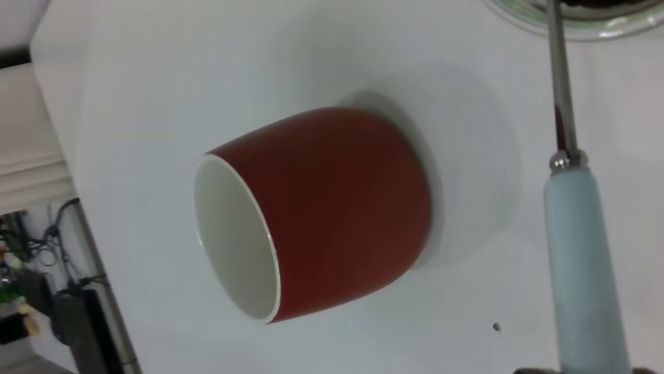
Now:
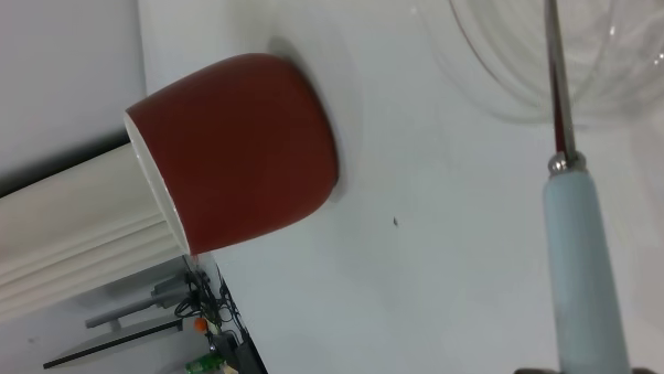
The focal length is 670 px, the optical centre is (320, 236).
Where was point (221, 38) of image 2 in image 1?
[253, 42]
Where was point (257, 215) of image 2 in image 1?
[340, 290]
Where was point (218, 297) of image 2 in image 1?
[38, 236]
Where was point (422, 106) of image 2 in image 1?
[614, 251]
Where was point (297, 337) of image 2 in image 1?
[219, 342]
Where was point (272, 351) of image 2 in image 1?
[158, 337]
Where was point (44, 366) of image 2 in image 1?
out of view
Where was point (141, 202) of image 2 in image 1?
[7, 144]
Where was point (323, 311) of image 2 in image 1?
[289, 341]
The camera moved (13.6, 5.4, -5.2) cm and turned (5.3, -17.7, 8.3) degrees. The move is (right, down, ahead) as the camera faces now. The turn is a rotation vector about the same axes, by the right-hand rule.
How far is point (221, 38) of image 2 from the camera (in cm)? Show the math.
In image 1: (253, 42)
Lens distortion: small
Corrected for the turn = (253, 42) rotated by (-5.3, 17.7, -8.3) degrees = (438, 103)
Parallax in x = 438 - 221 = 217 px
Pixels from centre = 438 - 320 = 118 px
Depth = (focal length * move right - pixels from centre * move ahead) / parallax = (670 * 13.6 - 118 * (-5.2)) / 217 = (9112 - (-613.6)) / 217 = 9725.6 / 217 = 44.8 cm
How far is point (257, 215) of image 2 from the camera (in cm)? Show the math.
In image 1: (340, 290)
Lens distortion: small
Corrected for the turn = (340, 290) rotated by (-5.3, 17.7, -8.3) degrees = (570, 339)
Parallax in x = 570 - 257 = 313 px
Pixels from centre = 570 - 320 = 250 px
Depth = (focal length * move right - pixels from centre * move ahead) / parallax = (670 * 13.6 - 250 * (-5.2)) / 313 = (9112 - (-1300)) / 313 = 10412 / 313 = 33.3 cm
